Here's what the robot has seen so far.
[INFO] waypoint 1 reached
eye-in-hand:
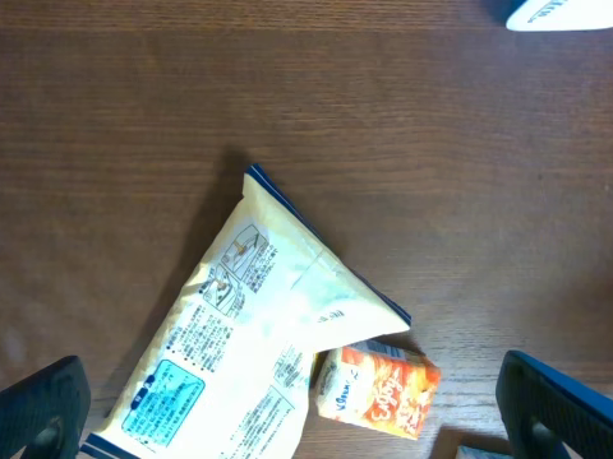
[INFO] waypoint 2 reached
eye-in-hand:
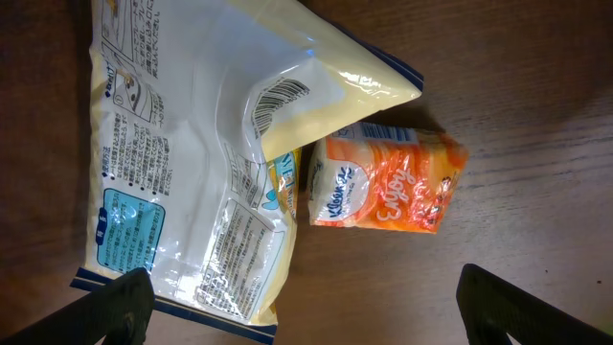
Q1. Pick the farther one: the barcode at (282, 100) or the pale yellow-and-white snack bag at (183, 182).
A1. pale yellow-and-white snack bag

